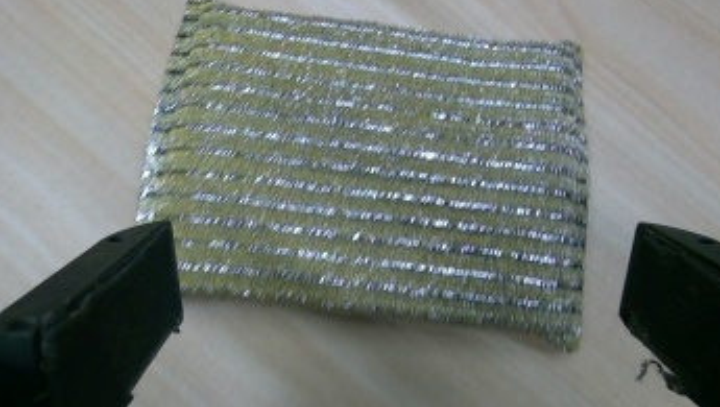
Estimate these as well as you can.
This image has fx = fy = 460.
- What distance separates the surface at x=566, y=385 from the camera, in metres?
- Estimated at 0.134 metres.
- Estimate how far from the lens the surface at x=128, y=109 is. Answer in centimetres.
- Around 14.3 centimetres.
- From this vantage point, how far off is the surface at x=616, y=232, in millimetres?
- Its depth is about 142 millimetres.
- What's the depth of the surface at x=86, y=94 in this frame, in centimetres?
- Somewhere near 14.3 centimetres.
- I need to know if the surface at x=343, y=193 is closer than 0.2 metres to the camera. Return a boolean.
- True
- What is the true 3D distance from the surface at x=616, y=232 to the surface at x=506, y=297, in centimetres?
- About 4.3 centimetres.
